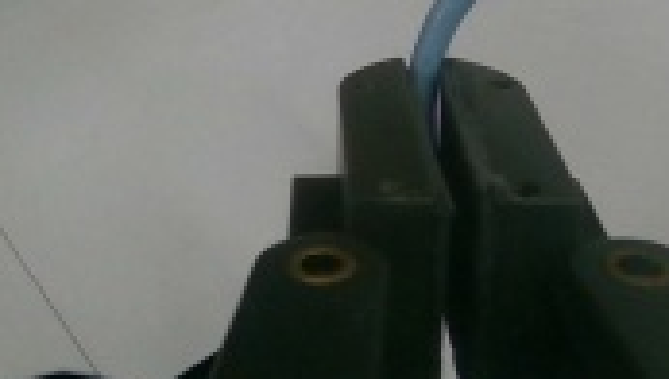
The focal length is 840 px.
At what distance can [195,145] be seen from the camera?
8.14 inches

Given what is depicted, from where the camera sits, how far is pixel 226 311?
19.2 centimetres

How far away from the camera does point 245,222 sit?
0.20 metres

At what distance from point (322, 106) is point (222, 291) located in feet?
0.17

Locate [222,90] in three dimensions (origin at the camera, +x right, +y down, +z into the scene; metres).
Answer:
(-0.028, -0.025, 0.212)

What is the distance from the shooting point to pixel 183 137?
208 millimetres

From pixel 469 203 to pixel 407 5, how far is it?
14.7cm

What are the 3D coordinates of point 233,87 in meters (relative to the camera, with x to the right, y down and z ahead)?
(-0.025, -0.026, 0.212)

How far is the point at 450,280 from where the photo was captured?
0.280 feet

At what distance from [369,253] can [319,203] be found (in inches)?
0.64

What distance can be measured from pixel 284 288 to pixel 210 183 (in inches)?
5.37

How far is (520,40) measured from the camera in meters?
0.21

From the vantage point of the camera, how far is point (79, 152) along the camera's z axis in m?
0.21

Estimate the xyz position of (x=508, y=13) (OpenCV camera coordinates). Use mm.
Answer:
(46, -46, 217)

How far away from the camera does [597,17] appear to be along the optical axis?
0.21 m

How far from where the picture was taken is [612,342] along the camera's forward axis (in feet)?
0.21

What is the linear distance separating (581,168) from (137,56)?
11.5 cm
